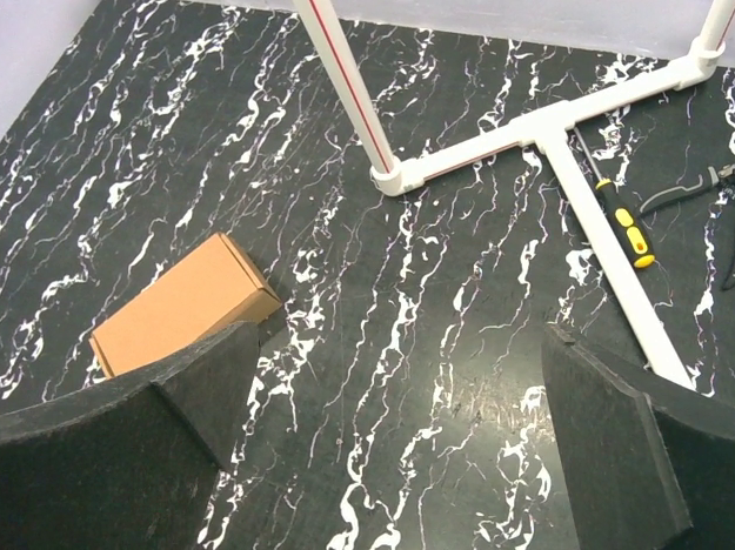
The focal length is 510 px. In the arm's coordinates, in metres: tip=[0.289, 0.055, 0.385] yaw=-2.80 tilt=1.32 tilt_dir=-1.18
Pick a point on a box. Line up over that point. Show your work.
Box: at (212, 292)
Spot straight below the gripper: (486, 458)
Gap right in the picture ≈ -0.276 m
Gap up in the picture ≈ 0.167 m
Picture right, in the arm's axes = (cos(yaw), sin(yaw)) = (cos(-2.80), sin(-2.80)) = (-0.942, -0.335)
Picture up, in the arm's axes = (-sin(yaw), cos(yaw)) = (0.335, -0.942)
Move = gap right × picture right + gap up × picture up = -0.276 × (-0.942, -0.335) + 0.167 × (0.335, -0.942) = (0.316, -0.065) m
Goal = tip + move = (0.289, 0.055) + (0.316, -0.065) = (0.605, -0.010) m
Distance to move = √(0.316² + (-0.065)²) = 0.323 m
Lined up before the move (within 0.02 m)? 0.323 ≥ 0.02, so no
